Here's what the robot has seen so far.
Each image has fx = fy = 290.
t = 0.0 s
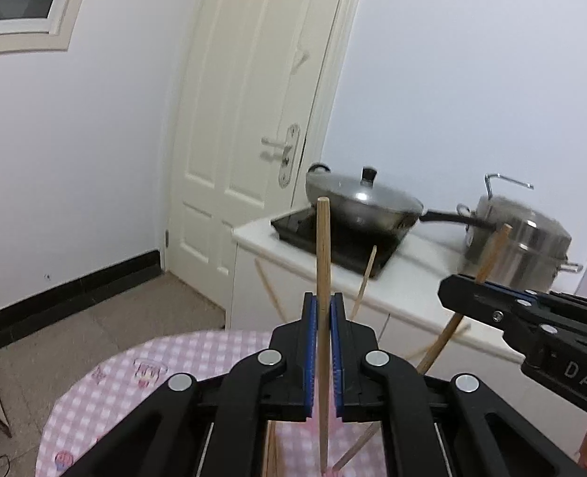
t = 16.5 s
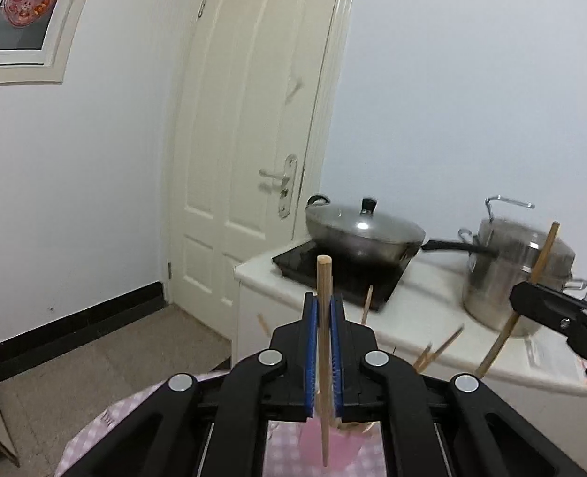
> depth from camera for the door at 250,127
116.6 cm.
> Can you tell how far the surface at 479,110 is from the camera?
70.8 cm.
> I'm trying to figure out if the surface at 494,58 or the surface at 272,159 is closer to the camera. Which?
The surface at 494,58.
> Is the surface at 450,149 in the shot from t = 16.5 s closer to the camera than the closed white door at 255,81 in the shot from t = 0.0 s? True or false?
True.
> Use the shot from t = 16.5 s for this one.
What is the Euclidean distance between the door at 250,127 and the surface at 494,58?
98.8 cm.
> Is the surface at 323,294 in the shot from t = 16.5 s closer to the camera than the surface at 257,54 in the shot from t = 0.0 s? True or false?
True.
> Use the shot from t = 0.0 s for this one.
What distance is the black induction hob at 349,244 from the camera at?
64.3 cm.
